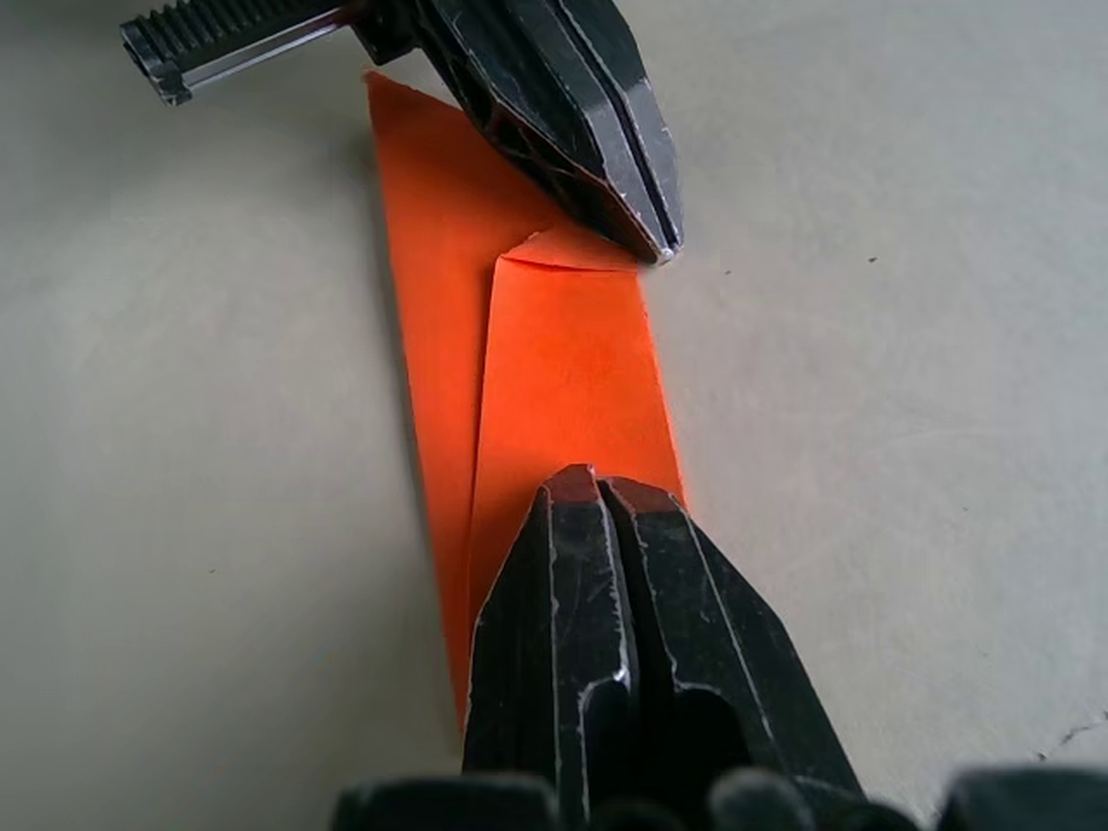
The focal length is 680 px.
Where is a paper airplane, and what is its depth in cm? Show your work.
Pixel: (554, 371)
Edges: (409, 401), (657, 364)
Size in pixels = sqrt((657 - 409)^2 + (401 - 364)^2) = 251 px
Physical size: about 4.5 cm
Depth = focal length * physical size / size in pixels = 680 * 4.5 / 251 = 12.2 cm
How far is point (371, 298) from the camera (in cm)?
13.2
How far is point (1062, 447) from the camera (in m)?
0.10
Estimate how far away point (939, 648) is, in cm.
9.2
